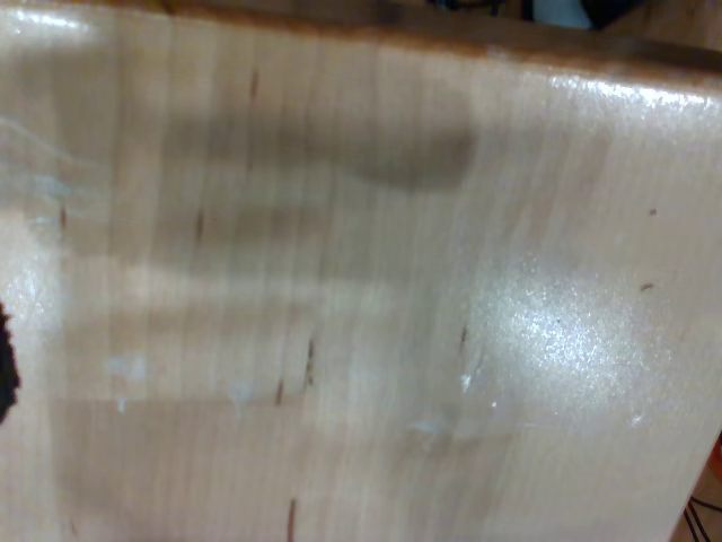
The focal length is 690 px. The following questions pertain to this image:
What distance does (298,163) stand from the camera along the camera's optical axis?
0.111m

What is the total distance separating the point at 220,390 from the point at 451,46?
0.073 m

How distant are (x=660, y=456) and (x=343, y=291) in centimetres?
8.2

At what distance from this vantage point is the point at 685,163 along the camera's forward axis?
0.120 m

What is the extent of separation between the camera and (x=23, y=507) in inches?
5.29

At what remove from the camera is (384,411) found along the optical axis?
136 mm

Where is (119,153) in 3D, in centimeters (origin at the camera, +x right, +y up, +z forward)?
(-3.9, 1.8, 10.7)

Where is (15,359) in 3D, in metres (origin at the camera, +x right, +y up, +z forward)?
(-0.062, -0.016, 0.121)

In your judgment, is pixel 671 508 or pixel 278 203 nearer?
pixel 278 203

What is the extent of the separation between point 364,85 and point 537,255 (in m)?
0.044

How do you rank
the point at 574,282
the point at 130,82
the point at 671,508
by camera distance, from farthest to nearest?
the point at 671,508, the point at 574,282, the point at 130,82

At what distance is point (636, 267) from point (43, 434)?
11.4 centimetres

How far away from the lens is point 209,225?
0.374ft

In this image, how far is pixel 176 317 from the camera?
0.121 meters

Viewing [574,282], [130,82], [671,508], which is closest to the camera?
[130,82]

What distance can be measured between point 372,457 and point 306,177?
0.202ft

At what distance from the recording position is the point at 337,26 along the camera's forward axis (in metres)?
0.104

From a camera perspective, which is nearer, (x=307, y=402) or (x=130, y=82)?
(x=130, y=82)

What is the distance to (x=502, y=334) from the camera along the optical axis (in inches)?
5.17

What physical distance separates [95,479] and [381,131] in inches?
3.40

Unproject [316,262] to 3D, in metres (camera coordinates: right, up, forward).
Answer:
(-0.009, 0.001, 0.119)

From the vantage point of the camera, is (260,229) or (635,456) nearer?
(260,229)

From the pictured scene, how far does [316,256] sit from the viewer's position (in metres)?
0.119
